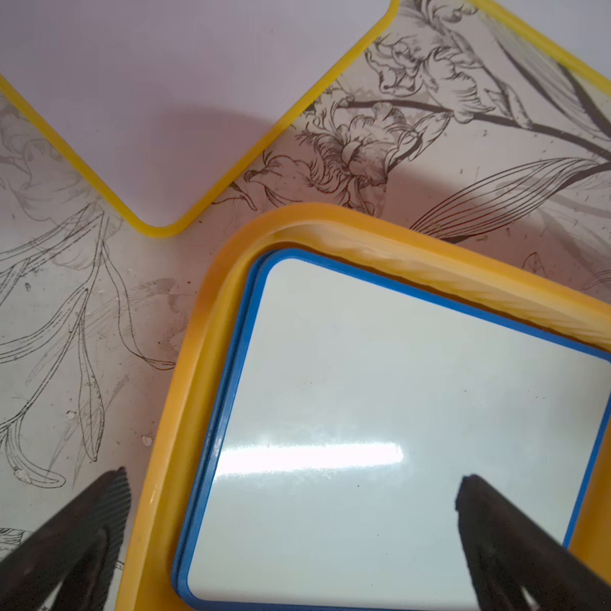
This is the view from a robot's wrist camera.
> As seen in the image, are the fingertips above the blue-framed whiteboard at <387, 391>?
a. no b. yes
a
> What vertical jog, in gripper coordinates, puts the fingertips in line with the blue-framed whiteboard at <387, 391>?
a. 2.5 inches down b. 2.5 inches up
a
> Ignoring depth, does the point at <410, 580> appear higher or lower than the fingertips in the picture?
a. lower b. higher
a
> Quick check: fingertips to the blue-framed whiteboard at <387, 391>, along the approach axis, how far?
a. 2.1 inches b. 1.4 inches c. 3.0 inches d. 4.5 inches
d
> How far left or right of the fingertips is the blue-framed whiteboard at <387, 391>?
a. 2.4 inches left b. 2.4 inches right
b
